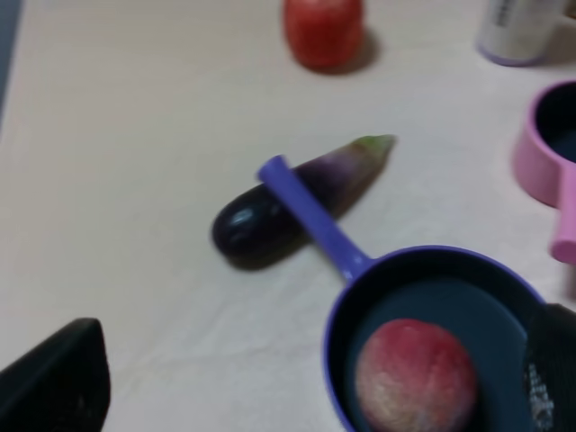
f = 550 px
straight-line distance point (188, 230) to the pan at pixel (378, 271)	0.15 m
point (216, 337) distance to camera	0.37 m
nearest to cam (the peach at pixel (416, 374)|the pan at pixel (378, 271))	the peach
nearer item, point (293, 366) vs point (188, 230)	point (293, 366)
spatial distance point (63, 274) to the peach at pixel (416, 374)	0.26 m
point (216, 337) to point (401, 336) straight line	0.14 m
